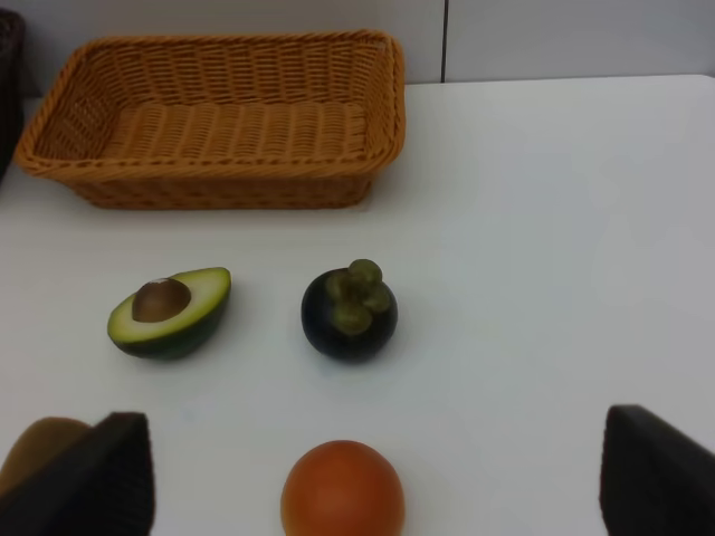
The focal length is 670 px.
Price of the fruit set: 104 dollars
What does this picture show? It shows several fruits and an empty woven basket on a white table, seen from a robot gripper's camera.
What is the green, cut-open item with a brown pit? A halved avocado
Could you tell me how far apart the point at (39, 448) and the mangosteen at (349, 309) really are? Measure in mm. 187 mm
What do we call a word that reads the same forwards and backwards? It is called a palindrome.
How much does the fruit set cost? 104 dollars
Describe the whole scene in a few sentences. An empty brown woven basket sits at the back of a white table. In front of it are a halved avocado, a dark mangosteen, a round orange-red fruit and a partly hidden brownish object. Two blurry dark gripper fingers show at the lower edges.
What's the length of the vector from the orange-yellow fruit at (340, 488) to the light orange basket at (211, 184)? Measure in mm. 283 mm
